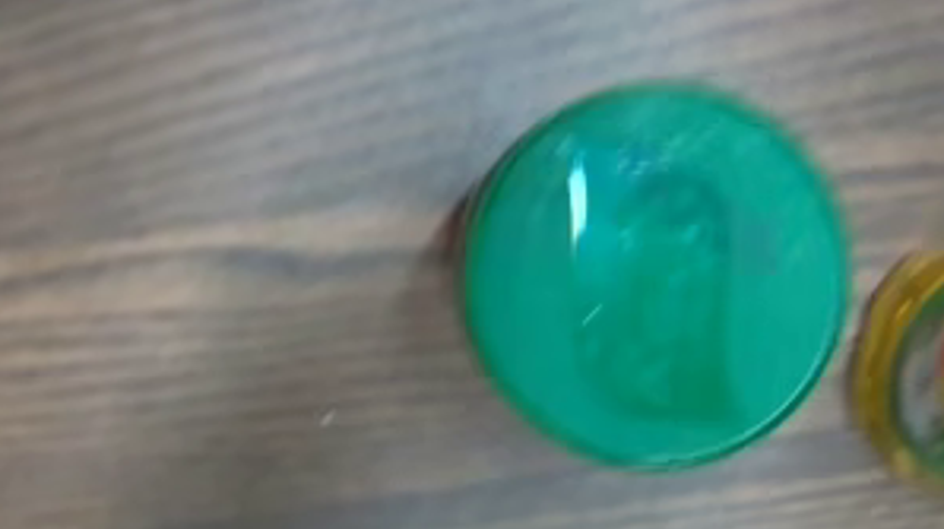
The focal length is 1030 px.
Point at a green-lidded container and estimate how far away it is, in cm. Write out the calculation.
Location: (657, 274)
Edges: (519, 411), (795, 136)
Span in pixels = √((795 − 519)² + (411 − 136)²) = 390 px
True span ≈ 6.5 cm
Depth = focal length × true span ÷ span in pixels = 1030 × 6.5 ÷ 390 = 17.2 cm
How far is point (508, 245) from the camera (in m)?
0.17
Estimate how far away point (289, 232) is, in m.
0.25
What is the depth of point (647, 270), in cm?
17.1
